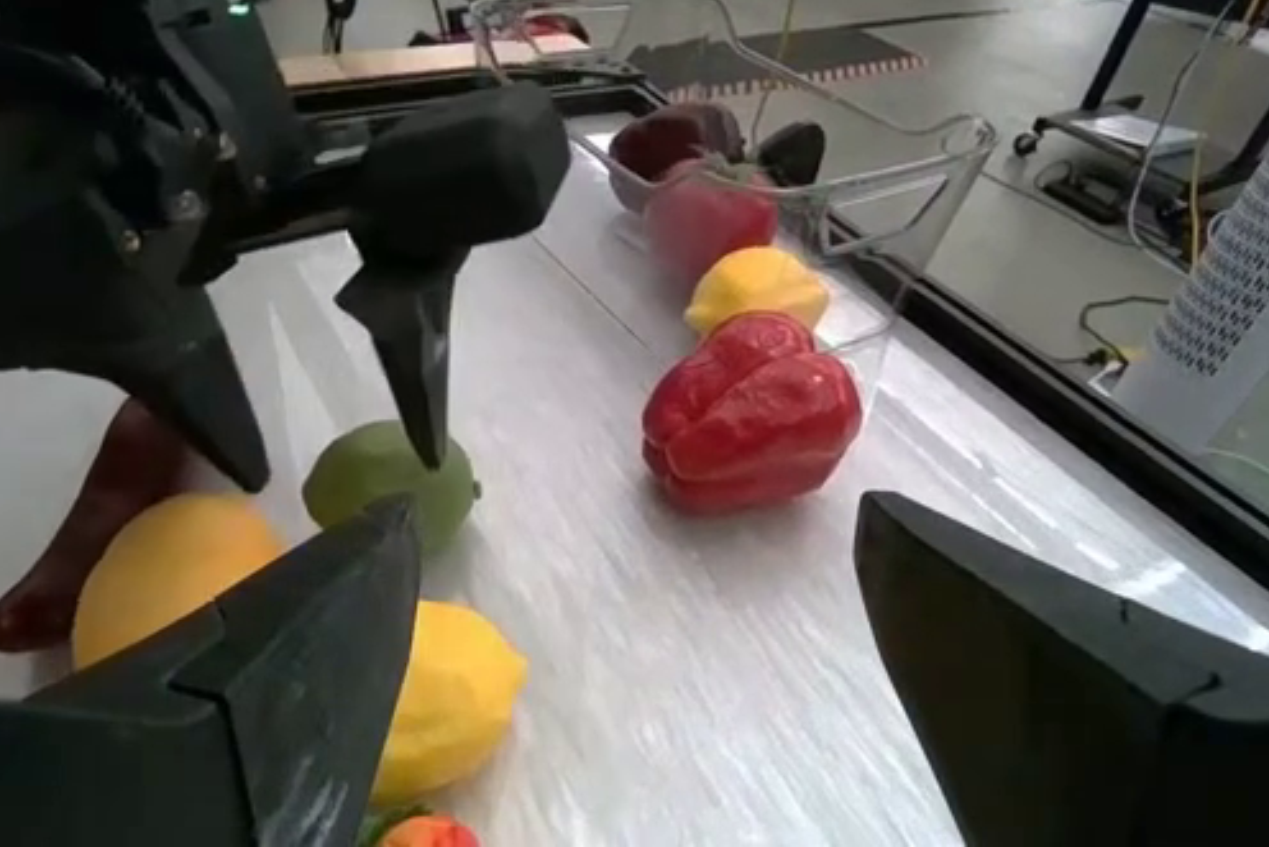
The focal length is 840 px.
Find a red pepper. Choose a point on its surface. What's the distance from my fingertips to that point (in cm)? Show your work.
Where the fingertips would meet: pixel (640, 535), depth ≈ 10.9 cm
Red pepper: pixel (753, 413), depth ≈ 29.6 cm
Ahead = object depth - fingertip depth = 29.6 - 10.9 = 18.7 cm
Right of the fingertips ≈ 5.8 cm
Down from the fingertips ≈ -1.1 cm
Distance = √(ahead² + right² + down²) = √(18.7² + 5.8² + (-1.1)²) = 19.6 cm
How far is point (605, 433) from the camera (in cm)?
36.3
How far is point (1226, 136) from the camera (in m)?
2.838
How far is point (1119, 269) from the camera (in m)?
2.442
